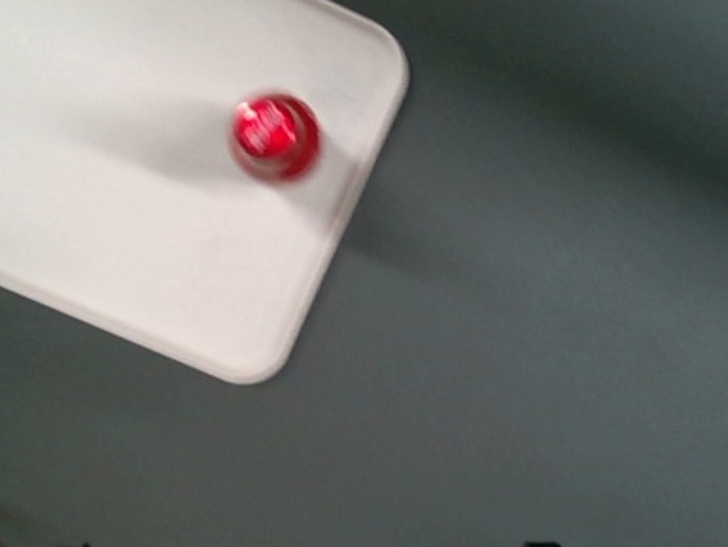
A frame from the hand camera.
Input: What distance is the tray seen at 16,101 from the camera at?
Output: 493 mm.
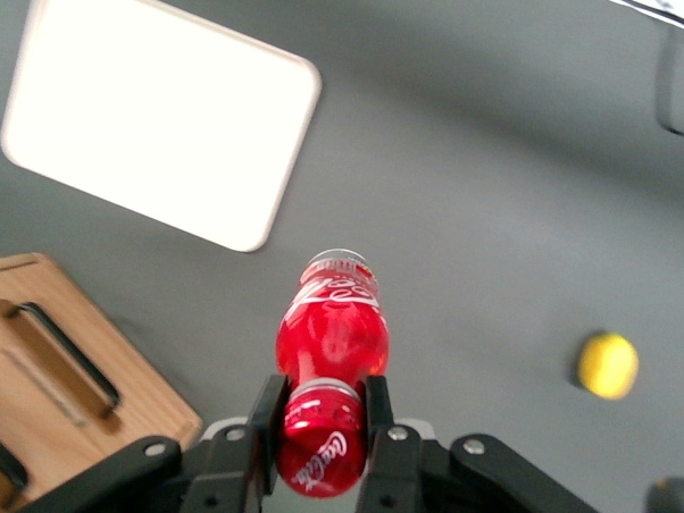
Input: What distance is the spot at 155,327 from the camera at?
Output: 634 mm.
